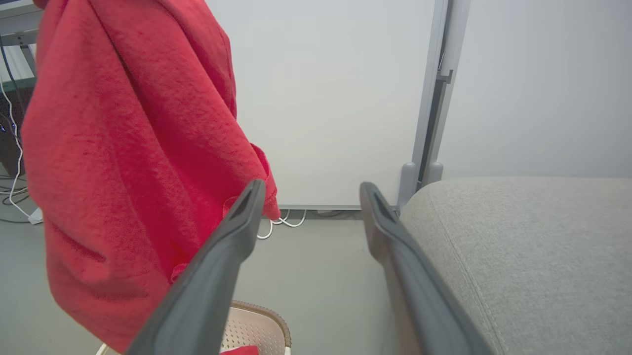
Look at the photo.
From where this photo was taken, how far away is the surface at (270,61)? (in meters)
0.626 meters
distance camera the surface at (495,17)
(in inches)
21.0 inches
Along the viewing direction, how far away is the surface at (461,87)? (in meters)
0.613 meters
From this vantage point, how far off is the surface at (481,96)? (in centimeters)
61.8 centimeters
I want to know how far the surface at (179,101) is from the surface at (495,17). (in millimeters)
704 millimeters
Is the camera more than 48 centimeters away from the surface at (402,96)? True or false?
true
